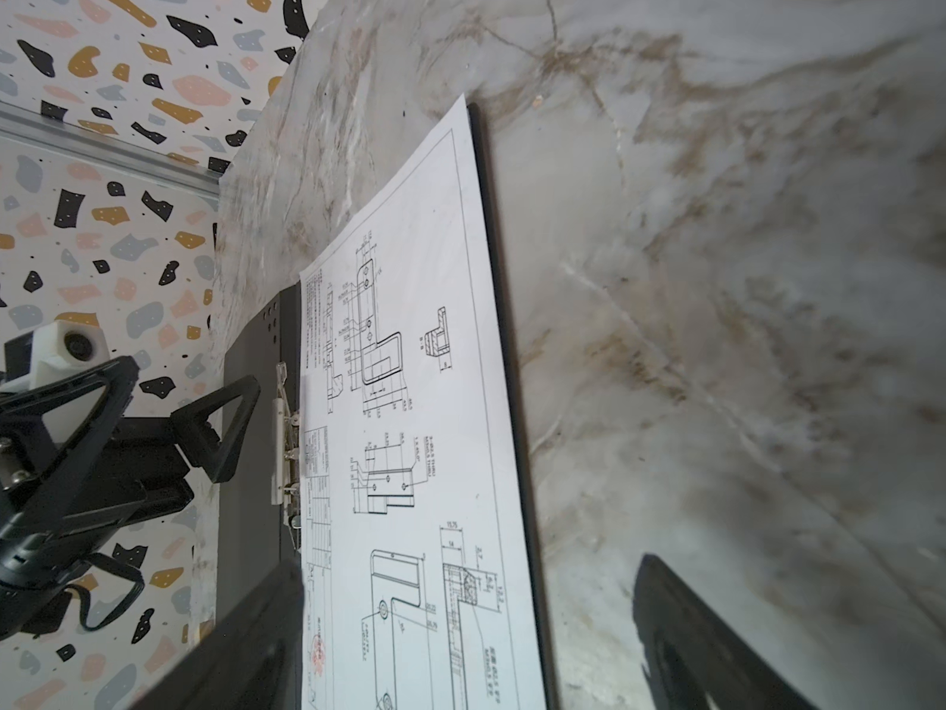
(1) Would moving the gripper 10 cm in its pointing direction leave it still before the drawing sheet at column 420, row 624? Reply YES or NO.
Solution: NO.
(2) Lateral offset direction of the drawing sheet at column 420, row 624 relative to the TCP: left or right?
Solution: Left.
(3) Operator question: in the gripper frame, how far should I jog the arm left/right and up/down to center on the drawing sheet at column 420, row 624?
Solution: Left by 2.2 cm; down by 10.5 cm.
